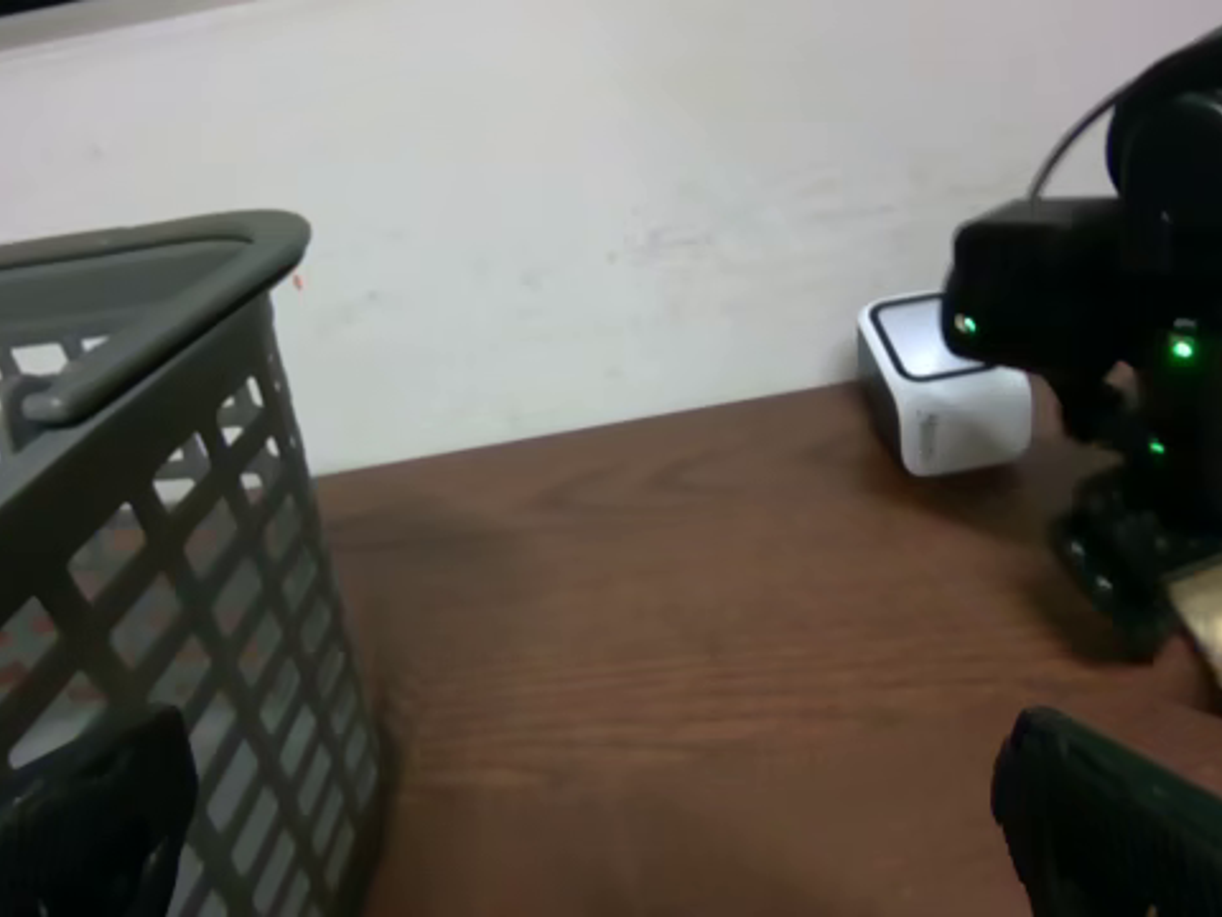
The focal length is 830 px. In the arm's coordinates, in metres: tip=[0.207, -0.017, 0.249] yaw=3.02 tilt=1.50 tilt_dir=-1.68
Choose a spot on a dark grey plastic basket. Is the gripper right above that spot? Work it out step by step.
Dark grey plastic basket: pixel (49, 559)
Spot straight below the gripper: below the picture
Offset right in the picture ≈ -0.122 m
Offset up in the picture ≈ 0.078 m
Picture right, in the arm's axes = (cos(yaw), sin(yaw)) = (cos(3.02), sin(3.02)) = (-0.993, 0.121)
Picture up, in the arm's axes = (-sin(yaw), cos(yaw)) = (-0.121, -0.993)
Move = offset right · picture right + offset up · picture up = -0.122 · (-0.993, 0.121) + 0.078 · (-0.121, -0.993) = (0.112, -0.092) m
Goal = tip + move = (0.207, -0.017) + (0.112, -0.092) = (0.319, -0.109) m
Length of the move = √(0.112² + (-0.092)²) = 0.145 m
Lined up (within 0.02 m)? 0.145 ≥ 0.02, so no
